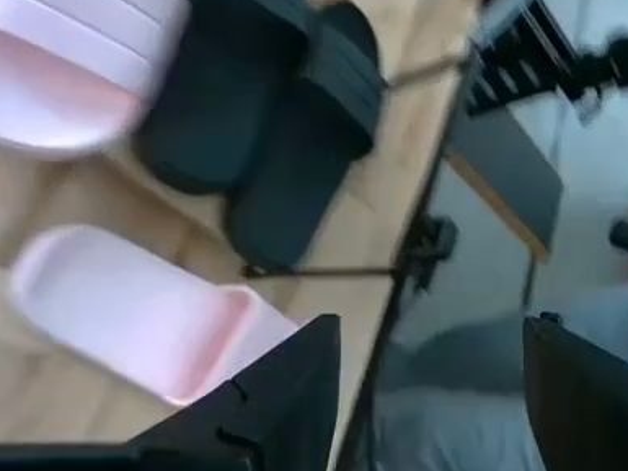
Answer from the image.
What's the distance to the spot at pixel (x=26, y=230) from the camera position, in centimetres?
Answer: It's roughly 37.6cm from the lens.
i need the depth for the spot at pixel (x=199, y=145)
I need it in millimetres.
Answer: I'd say 373mm.
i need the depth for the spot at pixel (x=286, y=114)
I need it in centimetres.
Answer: 41.8cm.
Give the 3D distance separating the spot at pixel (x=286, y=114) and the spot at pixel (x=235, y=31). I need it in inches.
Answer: It's about 2.7in.
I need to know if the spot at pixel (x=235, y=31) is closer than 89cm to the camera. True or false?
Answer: true
